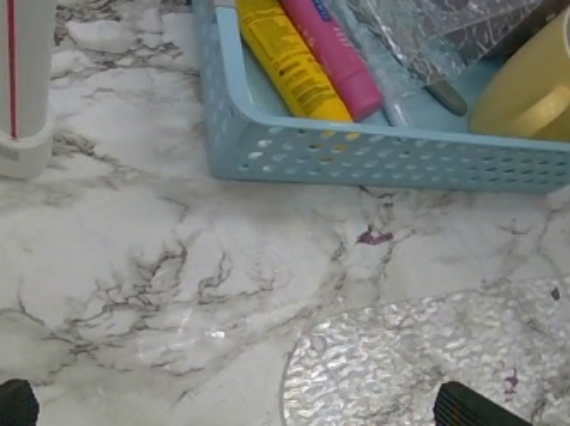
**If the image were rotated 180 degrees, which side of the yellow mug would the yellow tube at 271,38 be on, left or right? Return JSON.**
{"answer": "right"}

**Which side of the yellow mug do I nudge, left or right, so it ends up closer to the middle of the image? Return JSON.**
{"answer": "right"}

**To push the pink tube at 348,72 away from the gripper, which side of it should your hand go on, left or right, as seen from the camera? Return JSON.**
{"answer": "left"}

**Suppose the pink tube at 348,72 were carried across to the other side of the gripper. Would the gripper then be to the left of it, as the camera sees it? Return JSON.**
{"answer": "no"}

